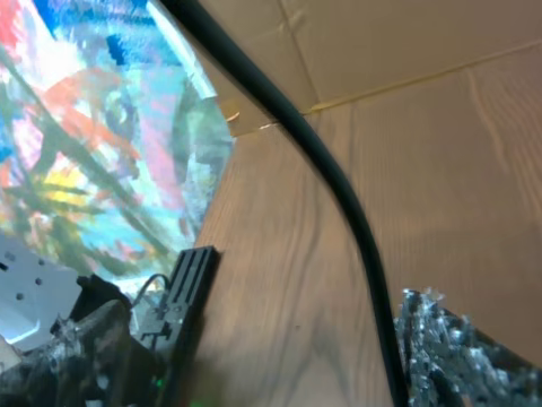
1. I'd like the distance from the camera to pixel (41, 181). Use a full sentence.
The range from the camera to pixel (41, 181) is 1.112 meters.
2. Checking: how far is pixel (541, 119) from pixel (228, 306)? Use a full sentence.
The Euclidean distance from pixel (541, 119) to pixel (228, 306) measures 0.475 meters.
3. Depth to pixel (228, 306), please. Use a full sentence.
Seen from the camera, pixel (228, 306) lies at a depth of 0.474 meters.
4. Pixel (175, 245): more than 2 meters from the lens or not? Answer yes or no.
no
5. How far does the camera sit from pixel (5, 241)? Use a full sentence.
The camera is separated from pixel (5, 241) by 0.293 meters.
